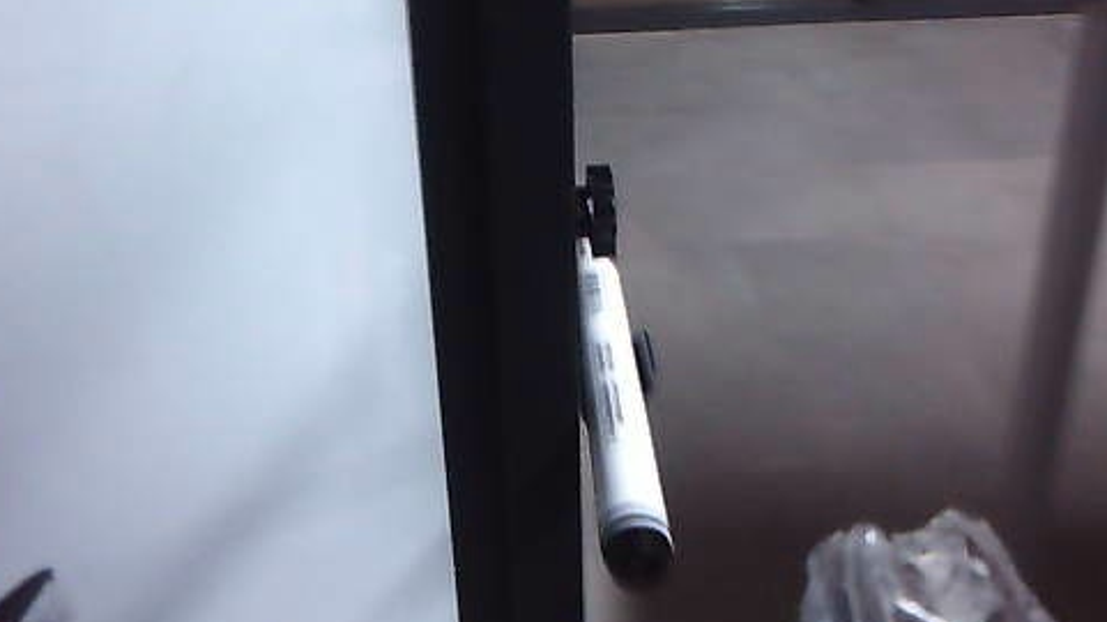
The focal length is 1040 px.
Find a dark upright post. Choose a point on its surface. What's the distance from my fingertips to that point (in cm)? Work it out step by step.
Where the fingertips would meet: at (435, 582), depth ≈ 9.6 cm
Dark upright post: at (493, 86), depth ≈ 23.4 cm
Ahead = object depth - fingertip depth = 23.4 - 9.6 = 13.8 cm
Right of the fingertips ≈ 0.0 cm
Down from the fingertips ≈ -5.7 cm
Distance = sqrt(ahead^2 + right^2 + down^2) = sqrt(13.8^2 + 0.0^2 + (-5.7)^2) = 14.9 cm
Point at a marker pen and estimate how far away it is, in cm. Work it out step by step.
Location: (617, 420)
Edges: (586, 416), (645, 408)
Size in the image = sqrt((645 - 586)^2 + (416 - 408)^2) = 60 px
True size ≈ 1.5 cm
Distance = focal length * true size / size in the image = 1040 * 1.5 / 60 = 26.0 cm
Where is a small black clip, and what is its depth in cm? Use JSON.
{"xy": [594, 208], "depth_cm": 25.6}
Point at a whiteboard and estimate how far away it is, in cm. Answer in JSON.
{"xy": [86, 86], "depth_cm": 24.4}
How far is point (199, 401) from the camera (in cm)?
28.3
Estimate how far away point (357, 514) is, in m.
0.302
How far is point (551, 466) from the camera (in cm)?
27.8
